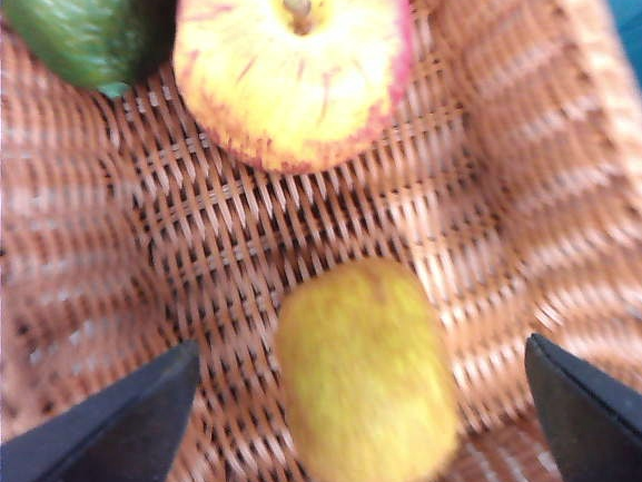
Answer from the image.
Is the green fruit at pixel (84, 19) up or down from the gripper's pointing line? Up.
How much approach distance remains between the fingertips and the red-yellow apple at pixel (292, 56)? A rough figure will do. About 3cm.
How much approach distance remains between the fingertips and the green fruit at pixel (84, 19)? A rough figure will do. About 6cm.
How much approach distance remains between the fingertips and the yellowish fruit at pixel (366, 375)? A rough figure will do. About 1cm.
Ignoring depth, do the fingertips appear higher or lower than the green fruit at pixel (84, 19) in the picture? Lower.
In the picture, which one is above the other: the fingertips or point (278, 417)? The fingertips.
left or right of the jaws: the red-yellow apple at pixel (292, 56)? Left.
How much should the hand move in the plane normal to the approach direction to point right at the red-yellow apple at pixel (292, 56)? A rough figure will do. 2cm to the left, 7cm up.
